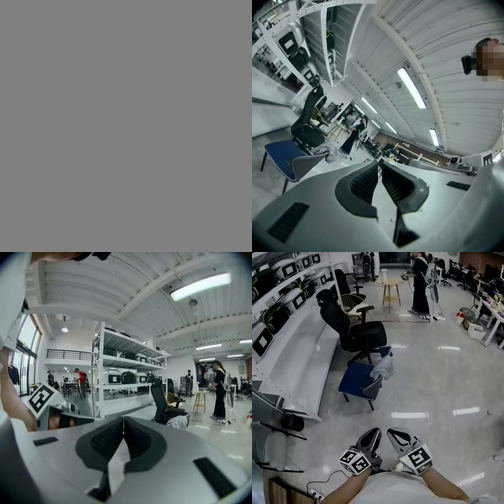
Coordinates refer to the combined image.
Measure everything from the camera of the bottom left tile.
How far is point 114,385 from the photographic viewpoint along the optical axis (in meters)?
1.086

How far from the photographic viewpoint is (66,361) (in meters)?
5.281

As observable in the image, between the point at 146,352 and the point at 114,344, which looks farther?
the point at 146,352

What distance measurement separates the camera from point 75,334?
5.300 m

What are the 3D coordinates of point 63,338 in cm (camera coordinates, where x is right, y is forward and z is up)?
(-541.9, 484.4, 351.2)

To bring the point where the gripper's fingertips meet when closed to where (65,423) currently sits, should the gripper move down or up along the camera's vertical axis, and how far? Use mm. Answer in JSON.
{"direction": "down", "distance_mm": 26}

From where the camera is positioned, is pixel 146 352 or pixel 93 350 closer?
pixel 93 350

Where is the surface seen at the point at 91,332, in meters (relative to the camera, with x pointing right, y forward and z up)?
(-3.125, 5.781, 4.144)

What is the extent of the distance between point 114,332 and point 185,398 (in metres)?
4.435

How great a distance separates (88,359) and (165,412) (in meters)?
6.916

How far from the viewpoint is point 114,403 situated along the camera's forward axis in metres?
1.424

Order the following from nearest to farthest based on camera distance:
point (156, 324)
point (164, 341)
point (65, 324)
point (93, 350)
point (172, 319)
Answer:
point (93, 350) < point (172, 319) < point (156, 324) < point (164, 341) < point (65, 324)

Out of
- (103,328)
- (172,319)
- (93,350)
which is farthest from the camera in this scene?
(172,319)

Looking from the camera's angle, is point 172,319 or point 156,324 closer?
point 172,319

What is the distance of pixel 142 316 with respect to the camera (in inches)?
68.78

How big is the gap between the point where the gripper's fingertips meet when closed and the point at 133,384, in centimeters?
121.6

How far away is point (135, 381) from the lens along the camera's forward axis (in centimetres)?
160.4

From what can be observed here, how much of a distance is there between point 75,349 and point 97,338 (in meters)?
5.941

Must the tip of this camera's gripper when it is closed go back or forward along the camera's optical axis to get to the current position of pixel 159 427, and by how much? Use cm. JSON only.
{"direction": "back", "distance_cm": 3.6}

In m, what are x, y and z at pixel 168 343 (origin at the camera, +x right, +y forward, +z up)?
(2.090, 3.193, 1.707)

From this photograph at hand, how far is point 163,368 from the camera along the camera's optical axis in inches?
76.19

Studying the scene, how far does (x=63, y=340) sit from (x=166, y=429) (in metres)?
7.986

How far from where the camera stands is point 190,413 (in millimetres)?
1797

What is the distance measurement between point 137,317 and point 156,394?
2.139 meters

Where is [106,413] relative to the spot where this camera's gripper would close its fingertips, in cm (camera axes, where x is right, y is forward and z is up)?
(-26.3, 85.9, -44.6)

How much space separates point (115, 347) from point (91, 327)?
452.7 centimetres

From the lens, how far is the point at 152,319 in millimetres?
1884
